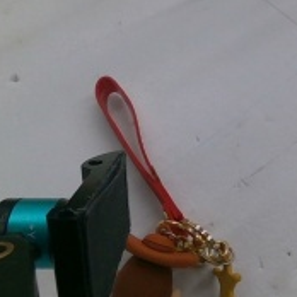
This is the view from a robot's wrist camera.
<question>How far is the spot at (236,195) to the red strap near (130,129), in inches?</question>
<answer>~3.0 inches</answer>
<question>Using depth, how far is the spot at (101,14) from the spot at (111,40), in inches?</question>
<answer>~1.1 inches</answer>
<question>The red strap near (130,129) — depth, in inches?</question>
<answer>~9.2 inches</answer>
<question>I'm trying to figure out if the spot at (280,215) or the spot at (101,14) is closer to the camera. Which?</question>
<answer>the spot at (280,215)</answer>
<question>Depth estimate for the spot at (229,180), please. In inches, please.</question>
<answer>~8.4 inches</answer>
